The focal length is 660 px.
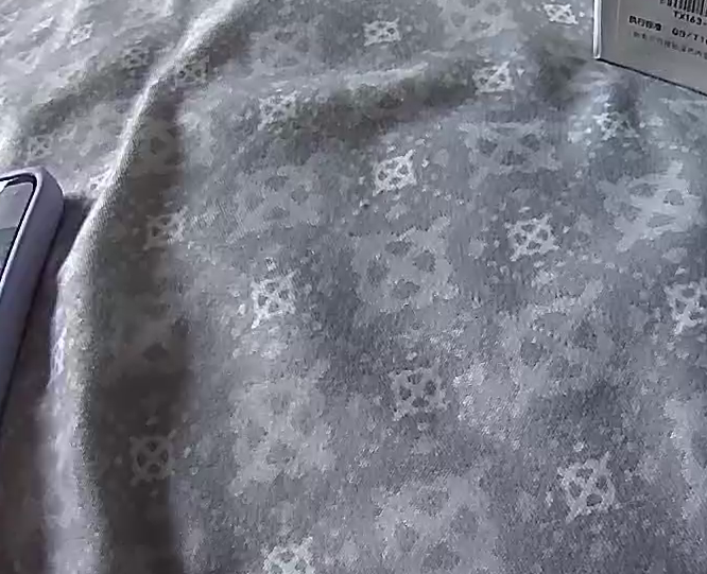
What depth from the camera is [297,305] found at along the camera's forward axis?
0.15 m

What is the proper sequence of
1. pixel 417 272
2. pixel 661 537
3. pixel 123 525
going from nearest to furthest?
pixel 661 537, pixel 123 525, pixel 417 272

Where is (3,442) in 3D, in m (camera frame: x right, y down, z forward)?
(-0.091, 0.035, 0.147)

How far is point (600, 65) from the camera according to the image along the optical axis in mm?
181

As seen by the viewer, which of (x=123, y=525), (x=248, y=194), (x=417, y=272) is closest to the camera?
(x=123, y=525)

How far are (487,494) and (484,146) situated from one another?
0.09 m

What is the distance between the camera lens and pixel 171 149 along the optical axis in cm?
18.6

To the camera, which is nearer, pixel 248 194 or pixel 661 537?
pixel 661 537

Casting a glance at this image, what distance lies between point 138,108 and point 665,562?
7.70 inches

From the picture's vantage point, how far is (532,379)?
131 millimetres

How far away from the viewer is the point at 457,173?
0.538 ft

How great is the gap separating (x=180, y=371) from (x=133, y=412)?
15 mm

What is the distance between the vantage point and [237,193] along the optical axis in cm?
17.2

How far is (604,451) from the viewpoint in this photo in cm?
12.0

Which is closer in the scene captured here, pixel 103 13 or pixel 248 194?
pixel 248 194

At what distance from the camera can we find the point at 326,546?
0.397 feet

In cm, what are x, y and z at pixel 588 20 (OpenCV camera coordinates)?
(7.1, -9.0, 19.2)

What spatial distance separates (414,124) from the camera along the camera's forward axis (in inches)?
6.90

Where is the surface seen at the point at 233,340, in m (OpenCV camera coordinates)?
(-0.028, 0.012, 0.150)

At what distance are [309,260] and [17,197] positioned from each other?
3.80 inches

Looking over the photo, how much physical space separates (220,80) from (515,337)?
12.6 cm

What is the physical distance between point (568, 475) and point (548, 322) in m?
0.04

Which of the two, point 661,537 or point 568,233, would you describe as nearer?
point 661,537
